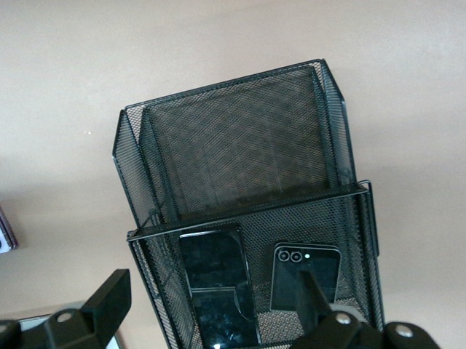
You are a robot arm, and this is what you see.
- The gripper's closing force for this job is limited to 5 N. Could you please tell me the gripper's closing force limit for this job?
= 5 N.
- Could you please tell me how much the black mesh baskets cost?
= Can't tell from the photo.
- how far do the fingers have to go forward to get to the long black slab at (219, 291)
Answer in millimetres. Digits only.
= 150
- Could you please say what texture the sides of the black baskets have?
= A fine wire mesh.
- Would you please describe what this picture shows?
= Two black mesh baskets sit on a pale surface, with dark phone-like devices in the lower one and black gripper fingers at the bottom edge of the view.
